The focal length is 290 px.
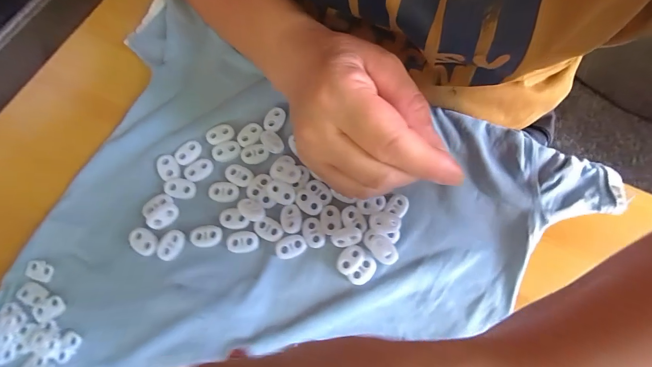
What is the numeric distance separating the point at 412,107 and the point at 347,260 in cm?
11.5

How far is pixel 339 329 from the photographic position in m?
0.200

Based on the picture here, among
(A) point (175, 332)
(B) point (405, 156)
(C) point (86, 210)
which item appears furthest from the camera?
(C) point (86, 210)

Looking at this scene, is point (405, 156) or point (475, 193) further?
point (475, 193)

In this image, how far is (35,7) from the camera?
9.34 inches

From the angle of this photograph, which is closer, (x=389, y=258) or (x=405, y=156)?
(x=405, y=156)

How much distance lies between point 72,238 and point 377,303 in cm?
22.7

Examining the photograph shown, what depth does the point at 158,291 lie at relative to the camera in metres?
0.208

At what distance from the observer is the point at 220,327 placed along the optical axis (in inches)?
7.83

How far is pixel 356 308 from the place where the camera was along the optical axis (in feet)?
0.666

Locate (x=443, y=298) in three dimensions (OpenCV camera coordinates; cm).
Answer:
(8.3, 8.2, 20.8)

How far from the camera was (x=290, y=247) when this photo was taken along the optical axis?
21.4cm

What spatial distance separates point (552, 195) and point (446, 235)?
0.290ft

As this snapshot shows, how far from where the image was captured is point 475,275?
0.698 ft

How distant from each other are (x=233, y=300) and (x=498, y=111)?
0.266 m

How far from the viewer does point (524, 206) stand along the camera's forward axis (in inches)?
8.79

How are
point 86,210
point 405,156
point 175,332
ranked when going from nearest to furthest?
point 405,156 → point 175,332 → point 86,210

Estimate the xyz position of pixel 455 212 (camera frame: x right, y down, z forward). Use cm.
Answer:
(9.9, 2.2, 22.5)

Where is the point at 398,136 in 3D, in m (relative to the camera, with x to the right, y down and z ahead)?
(0.033, -0.021, 0.134)

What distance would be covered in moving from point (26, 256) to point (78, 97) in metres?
0.180

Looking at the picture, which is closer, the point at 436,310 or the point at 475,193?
the point at 436,310

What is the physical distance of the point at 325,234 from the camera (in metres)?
0.216

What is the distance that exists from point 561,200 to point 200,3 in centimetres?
33.0
